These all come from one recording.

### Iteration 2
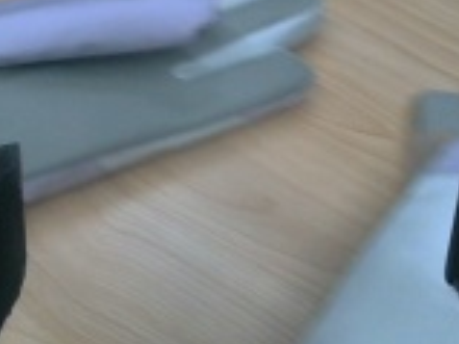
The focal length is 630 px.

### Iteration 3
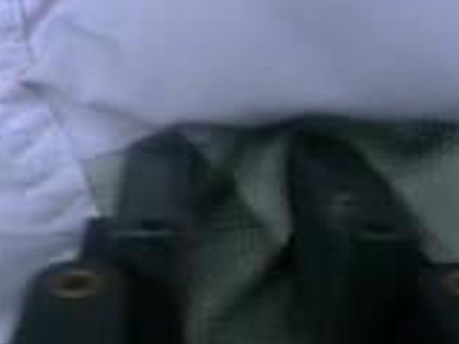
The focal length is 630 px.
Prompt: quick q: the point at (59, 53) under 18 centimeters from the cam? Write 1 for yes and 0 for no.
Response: 1

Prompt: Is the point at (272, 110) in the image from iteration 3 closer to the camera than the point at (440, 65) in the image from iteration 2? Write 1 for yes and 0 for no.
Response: 1

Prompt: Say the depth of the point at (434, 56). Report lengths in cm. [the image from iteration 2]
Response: 31.2

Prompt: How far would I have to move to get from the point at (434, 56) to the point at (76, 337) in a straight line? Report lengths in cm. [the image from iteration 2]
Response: 21.2

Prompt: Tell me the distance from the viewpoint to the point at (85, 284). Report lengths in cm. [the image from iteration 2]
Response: 23.7

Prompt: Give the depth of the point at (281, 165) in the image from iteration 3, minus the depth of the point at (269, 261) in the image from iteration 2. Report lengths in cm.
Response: -14.7

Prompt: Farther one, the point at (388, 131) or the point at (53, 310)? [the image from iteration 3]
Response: point at (388, 131)

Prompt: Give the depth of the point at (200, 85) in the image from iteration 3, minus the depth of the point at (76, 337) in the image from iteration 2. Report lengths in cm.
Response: -13.3

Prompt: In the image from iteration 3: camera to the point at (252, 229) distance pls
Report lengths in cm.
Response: 9.8

